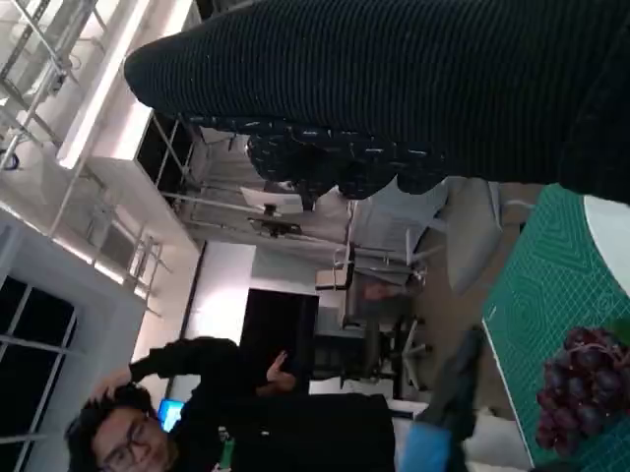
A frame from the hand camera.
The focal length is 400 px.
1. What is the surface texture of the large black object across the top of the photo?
It is covered in fine parallel ridges.
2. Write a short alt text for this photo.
A sideways wrist-camera view of a lab-like room, with a person in black wearing glasses at the lower left and dark grapes on a green surface at the right.
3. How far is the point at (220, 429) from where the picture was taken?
Around 36.3in.
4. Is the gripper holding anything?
Nothing that can be seen
